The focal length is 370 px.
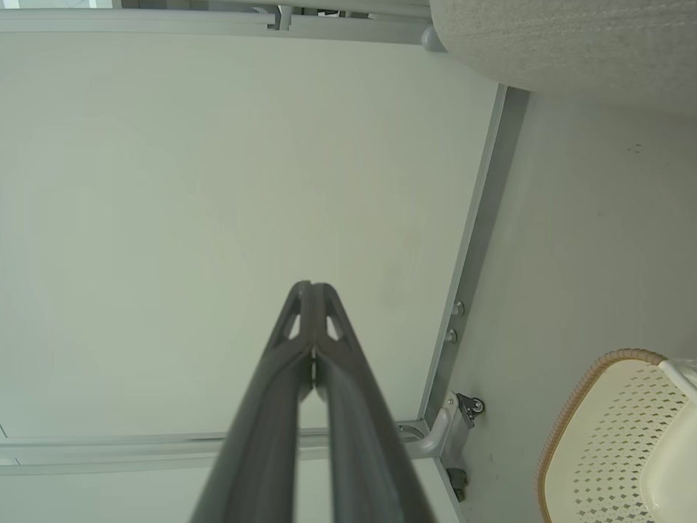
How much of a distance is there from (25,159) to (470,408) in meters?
1.030

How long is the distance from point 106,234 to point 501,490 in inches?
38.06

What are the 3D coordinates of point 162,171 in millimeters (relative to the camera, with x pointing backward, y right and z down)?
(-609, -328, -161)

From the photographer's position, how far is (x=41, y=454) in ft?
2.595

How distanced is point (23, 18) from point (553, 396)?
104.9 centimetres

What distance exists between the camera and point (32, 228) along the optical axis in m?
0.604

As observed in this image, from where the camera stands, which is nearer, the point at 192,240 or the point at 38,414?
the point at 192,240

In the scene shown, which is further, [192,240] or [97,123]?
[192,240]

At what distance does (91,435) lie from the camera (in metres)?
0.833

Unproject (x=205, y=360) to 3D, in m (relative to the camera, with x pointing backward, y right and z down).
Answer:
(-0.808, -0.331, 0.232)

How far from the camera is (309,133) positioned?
64.5 centimetres

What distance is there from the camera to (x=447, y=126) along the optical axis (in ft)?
2.226

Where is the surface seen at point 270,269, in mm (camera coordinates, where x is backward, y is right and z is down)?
(-742, -160, 17)

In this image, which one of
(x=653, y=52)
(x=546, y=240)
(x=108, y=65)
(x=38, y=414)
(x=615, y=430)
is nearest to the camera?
(x=653, y=52)

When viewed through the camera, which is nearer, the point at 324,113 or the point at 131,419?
the point at 324,113

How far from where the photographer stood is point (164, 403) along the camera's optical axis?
838 millimetres

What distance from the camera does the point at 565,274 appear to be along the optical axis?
2.093 ft

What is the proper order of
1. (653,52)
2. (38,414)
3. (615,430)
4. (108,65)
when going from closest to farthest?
1. (653,52)
2. (615,430)
3. (108,65)
4. (38,414)

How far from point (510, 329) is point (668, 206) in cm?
36.4

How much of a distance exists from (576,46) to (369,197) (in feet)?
1.627

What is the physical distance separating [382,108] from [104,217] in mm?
546

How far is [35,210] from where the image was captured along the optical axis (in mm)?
591

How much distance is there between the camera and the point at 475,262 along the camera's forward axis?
84.9 cm
